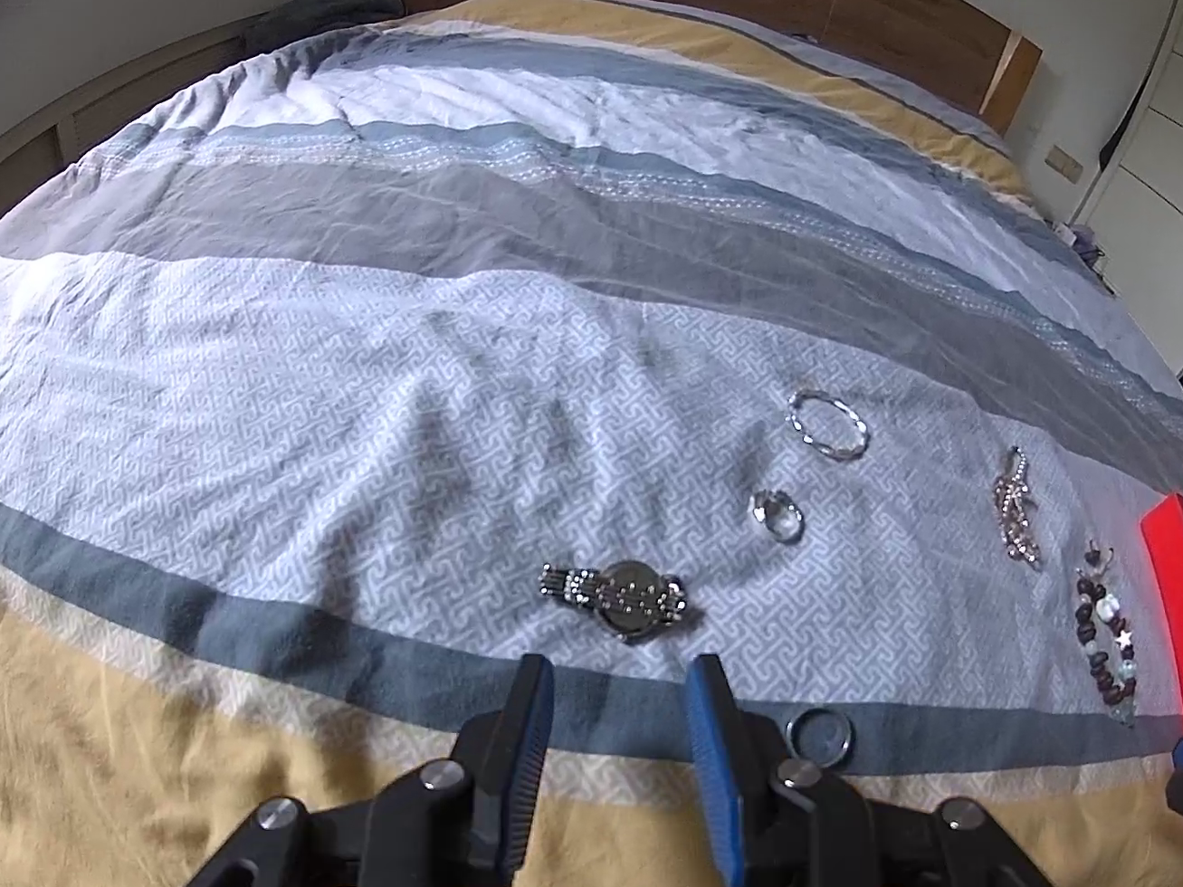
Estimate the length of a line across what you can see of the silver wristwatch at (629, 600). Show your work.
Physical size ≈ 4.5 cm
Opposite edges: (545, 564), (680, 622)
Size in pixels = √((680 − 545)² + (622 − 564)²) = 147 px
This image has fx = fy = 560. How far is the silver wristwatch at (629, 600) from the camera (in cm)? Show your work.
Depth = focal length × physical size ÷ size in pixels = 560 × 4.5 ÷ 147 = 17.1 cm
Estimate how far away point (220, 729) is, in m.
0.117
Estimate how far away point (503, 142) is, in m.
0.362
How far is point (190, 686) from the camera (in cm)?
12.0
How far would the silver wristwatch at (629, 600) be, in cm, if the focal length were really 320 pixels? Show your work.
Depth = focal length × physical size ÷ size in pixels = 320 × 4.5 ÷ 147 = 9.8 cm
